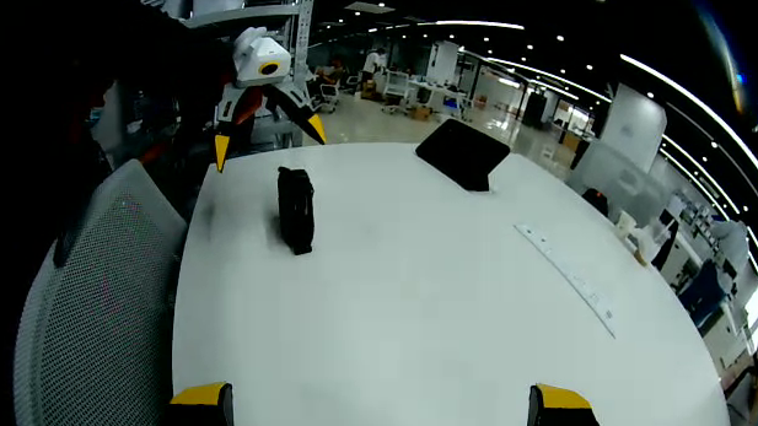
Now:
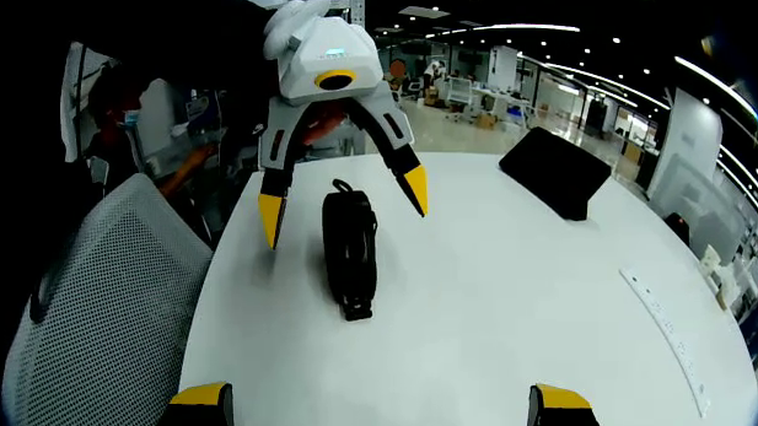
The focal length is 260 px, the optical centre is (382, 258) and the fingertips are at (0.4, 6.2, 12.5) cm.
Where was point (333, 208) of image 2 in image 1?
[286, 180]
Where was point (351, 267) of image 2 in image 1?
[297, 217]
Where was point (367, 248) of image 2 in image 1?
[308, 205]
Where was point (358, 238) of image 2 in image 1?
[301, 197]
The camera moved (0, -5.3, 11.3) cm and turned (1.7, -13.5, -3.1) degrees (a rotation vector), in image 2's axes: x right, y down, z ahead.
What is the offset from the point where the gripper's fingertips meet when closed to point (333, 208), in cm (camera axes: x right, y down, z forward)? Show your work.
Match in image 1: (286, 180)
Lens distortion: too large to triangulate
Depth: about 23.0 cm
Right of the camera: about -4.4 cm
Down from the camera: about -4.6 cm
From the fingertips = (right, down, depth) - fingertips = (-4.4, -4.6, 23.0) - (0.4, 6.2, 12.5) = (-4.8, -10.8, 10.5) cm
Would closing now pinch that exact spot? no
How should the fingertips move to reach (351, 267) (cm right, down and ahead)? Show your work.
Match in image 1: (297, 217)
Lens distortion: small
Without the rotation = (297, 217) rotated by (-1.7, 13.5, 3.1) degrees = (363, 224)
Shift in y = 224 - 267 = -43 px
Pixels from centre = 224 - 258 = -34 px
Depth = (focal length * move down - pixels from centre * move ahead) / shift = (260 * (-5.3) - (-34) * 11.3) / (-43) = (-1378 - (-384.2)) / (-43) = -993.8 / (-43) = 23.1 cm
Right of the camera = (x - centre x) * depth / focal length = (351 - 382) * 23.1 / 260 = -2.8 cm
Down from the camera = (y - centre y) * depth / focal length = (267 - 258) * 23.1 / 260 = 0.8 cm
From the fingertips = (right, down, depth) - fingertips = (-2.8, 0.8, 23.1) - (0.4, 6.2, 12.5) = (-3.2, -5.4, 10.6) cm
Would closing now pinch that exact spot? no
